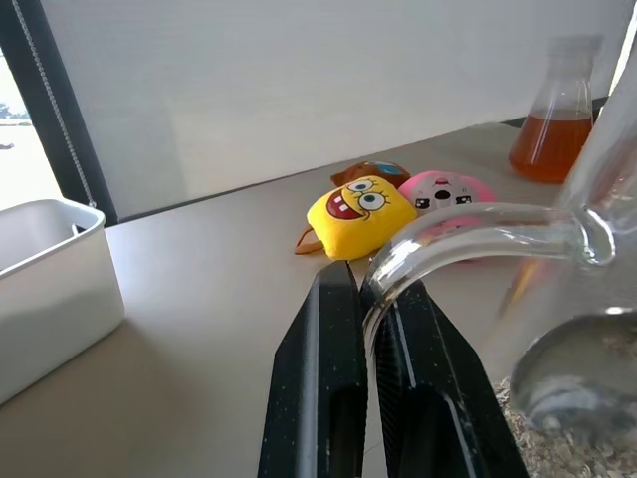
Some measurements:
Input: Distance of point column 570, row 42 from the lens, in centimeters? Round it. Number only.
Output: 44
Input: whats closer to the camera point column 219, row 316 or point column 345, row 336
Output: point column 345, row 336
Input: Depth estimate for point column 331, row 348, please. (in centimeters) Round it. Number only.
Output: 6
